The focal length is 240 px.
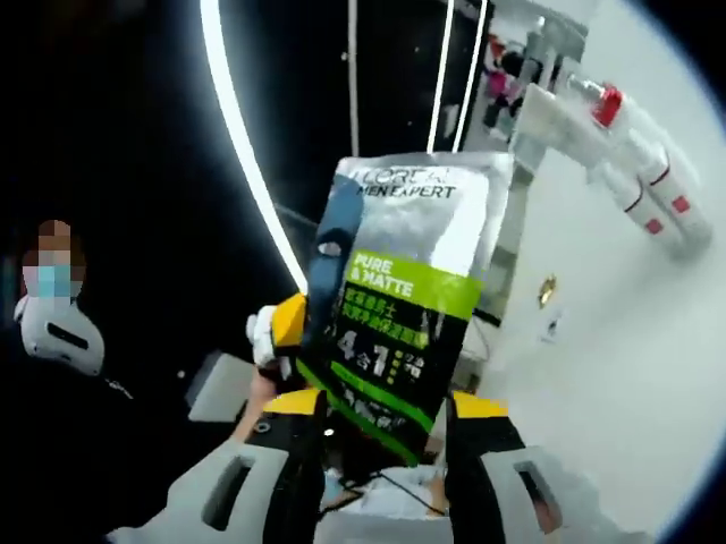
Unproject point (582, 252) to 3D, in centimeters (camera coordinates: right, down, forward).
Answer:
(32.9, -5.0, 27.9)

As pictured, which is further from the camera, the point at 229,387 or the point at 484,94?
the point at 484,94

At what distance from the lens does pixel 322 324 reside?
0.456 ft

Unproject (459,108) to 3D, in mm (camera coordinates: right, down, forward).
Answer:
(1561, -3316, 3463)

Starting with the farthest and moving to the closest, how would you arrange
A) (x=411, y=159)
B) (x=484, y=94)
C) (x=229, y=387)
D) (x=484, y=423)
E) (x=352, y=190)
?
1. (x=484, y=94)
2. (x=229, y=387)
3. (x=352, y=190)
4. (x=411, y=159)
5. (x=484, y=423)

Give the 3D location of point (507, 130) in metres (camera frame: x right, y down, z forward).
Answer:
(2.083, -2.440, 2.858)

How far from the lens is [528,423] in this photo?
234 mm

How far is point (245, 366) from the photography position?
8.444 feet

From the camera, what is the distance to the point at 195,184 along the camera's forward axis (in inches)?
60.60

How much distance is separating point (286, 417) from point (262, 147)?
2.713 meters

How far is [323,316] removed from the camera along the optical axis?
13.8 cm

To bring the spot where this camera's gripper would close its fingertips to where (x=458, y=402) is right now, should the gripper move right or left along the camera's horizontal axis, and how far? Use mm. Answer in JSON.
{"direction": "right", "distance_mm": 23}

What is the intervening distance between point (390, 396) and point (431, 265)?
0.207ft

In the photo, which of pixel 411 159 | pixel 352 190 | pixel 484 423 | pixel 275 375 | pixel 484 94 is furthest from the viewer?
pixel 484 94

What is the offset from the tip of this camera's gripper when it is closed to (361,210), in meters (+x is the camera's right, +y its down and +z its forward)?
(-0.020, -0.097, 0.004)

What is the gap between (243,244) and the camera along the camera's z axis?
2301mm

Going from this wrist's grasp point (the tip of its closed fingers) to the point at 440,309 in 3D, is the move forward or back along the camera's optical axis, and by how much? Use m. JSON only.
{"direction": "back", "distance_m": 0.032}

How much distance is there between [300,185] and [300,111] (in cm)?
94.8

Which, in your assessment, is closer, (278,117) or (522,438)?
(522,438)

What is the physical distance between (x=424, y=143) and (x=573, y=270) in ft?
15.951

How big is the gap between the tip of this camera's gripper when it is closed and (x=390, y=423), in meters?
0.028

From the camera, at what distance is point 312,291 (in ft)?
0.488

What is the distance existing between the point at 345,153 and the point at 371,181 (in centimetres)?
337.4

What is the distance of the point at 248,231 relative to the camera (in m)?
2.296

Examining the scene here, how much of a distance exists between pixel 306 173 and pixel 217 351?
247.2cm

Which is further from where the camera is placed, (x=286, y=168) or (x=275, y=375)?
(x=286, y=168)

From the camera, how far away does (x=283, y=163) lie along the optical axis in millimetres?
2344
